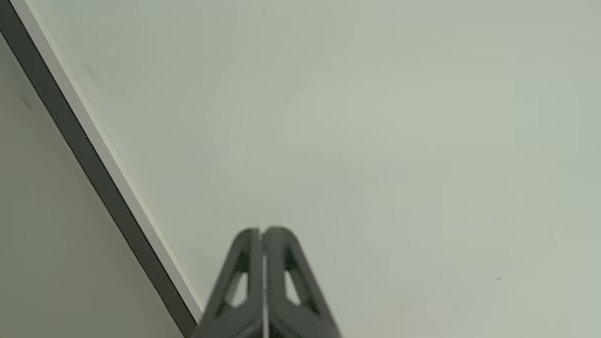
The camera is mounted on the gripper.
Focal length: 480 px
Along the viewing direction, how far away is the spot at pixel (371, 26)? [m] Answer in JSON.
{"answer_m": 0.637}
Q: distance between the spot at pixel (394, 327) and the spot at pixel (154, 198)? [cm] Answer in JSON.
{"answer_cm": 47.3}
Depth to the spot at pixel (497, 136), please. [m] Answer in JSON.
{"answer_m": 0.689}
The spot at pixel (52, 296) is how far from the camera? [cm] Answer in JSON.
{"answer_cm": 62.2}
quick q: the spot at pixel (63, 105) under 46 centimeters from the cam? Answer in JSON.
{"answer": false}
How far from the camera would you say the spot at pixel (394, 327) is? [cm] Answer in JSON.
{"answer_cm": 84.6}
